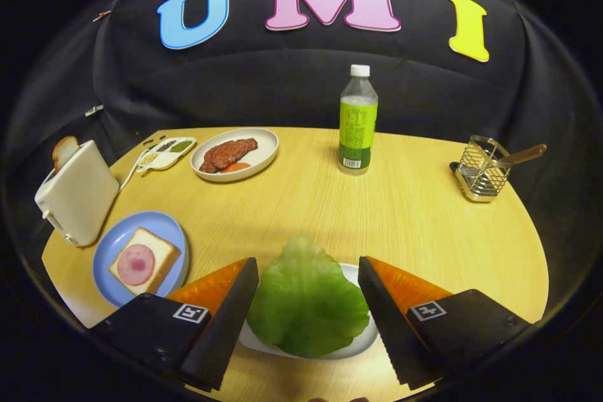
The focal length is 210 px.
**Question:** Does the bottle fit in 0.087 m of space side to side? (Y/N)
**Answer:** Y

